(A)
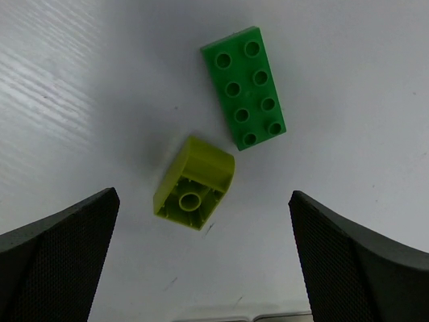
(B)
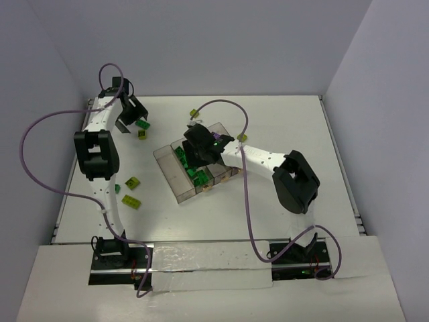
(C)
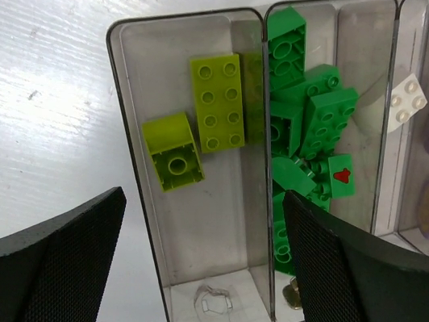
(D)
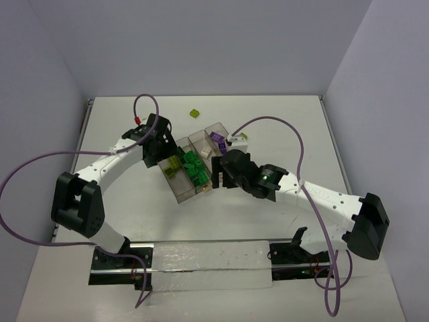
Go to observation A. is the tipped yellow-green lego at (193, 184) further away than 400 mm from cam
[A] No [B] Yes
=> A
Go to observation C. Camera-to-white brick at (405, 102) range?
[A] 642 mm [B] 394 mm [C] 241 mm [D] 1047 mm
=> C
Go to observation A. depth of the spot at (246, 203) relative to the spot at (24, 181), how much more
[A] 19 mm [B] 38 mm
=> B
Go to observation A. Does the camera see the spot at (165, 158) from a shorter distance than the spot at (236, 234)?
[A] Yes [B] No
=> A
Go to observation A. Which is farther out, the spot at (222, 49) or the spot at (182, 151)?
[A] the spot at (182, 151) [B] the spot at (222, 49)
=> A
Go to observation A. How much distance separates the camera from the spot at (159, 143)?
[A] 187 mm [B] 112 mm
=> A
